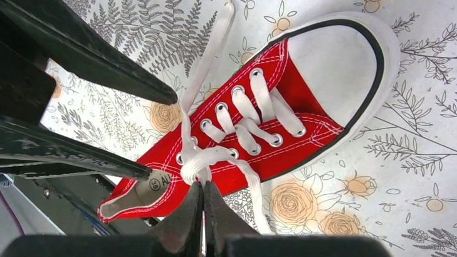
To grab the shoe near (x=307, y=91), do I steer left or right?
right
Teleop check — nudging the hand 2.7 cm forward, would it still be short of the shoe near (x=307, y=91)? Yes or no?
yes
